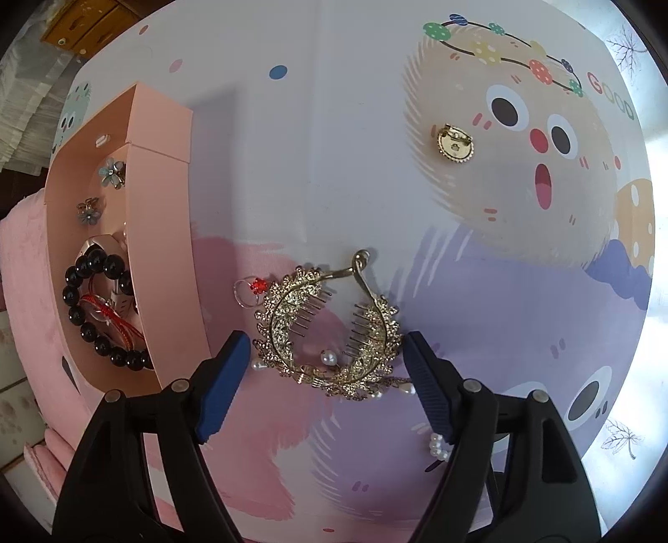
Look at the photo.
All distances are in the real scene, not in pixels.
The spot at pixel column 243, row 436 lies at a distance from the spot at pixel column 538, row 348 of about 236 mm.
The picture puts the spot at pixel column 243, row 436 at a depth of 168 mm.
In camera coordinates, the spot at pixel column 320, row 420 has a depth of 154 mm.
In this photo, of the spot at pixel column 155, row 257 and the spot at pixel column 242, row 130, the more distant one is the spot at pixel column 242, row 130.
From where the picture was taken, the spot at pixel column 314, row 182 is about 137 mm away.
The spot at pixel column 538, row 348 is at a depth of 127 mm.
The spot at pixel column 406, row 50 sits 118 mm from the camera.
